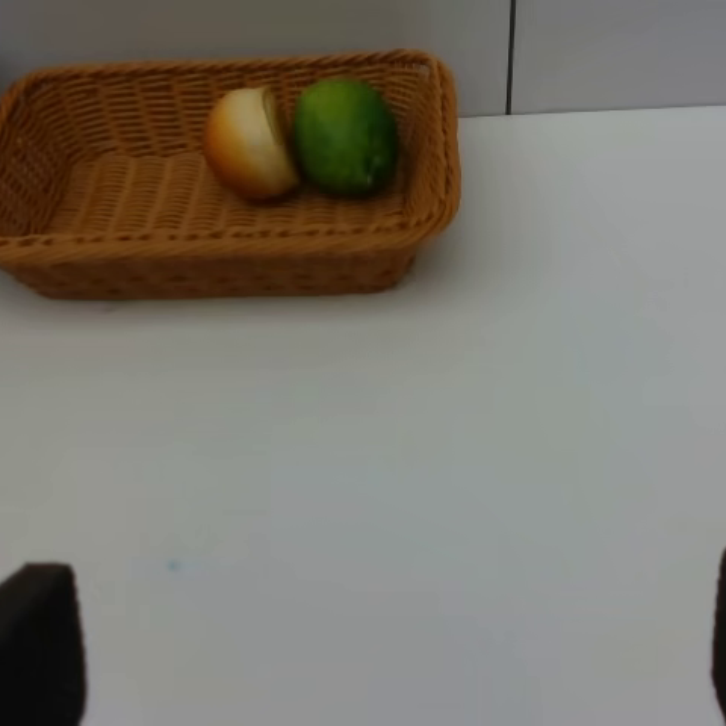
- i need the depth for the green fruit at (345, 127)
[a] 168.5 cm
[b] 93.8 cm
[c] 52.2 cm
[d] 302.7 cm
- c
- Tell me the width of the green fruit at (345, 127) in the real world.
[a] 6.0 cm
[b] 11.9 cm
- a
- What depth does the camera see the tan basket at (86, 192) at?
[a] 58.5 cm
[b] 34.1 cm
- a
